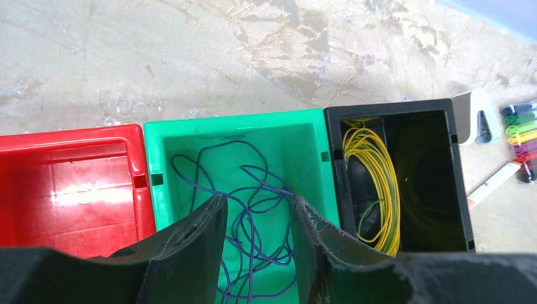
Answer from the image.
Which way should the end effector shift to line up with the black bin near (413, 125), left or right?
right
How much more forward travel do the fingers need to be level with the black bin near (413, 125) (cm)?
11.4
